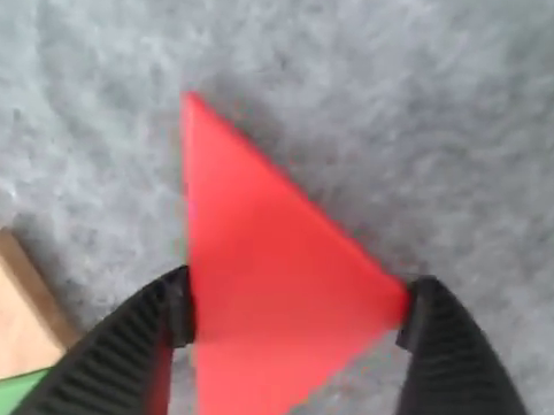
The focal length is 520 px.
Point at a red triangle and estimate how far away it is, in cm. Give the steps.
Pixel: (292, 299)
Opposite edges: (192, 284), (385, 273)
Span in pixels = sqrt((385 - 192)**2 + (284 - 273)**2) = 193 px
Actual span ~ 4.1 cm
Depth = focal length * actual span / span in pixels = 520 * 4.1 / 193 = 11.0 cm
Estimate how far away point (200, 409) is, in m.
0.127
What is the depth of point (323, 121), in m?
0.102
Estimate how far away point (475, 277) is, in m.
0.117
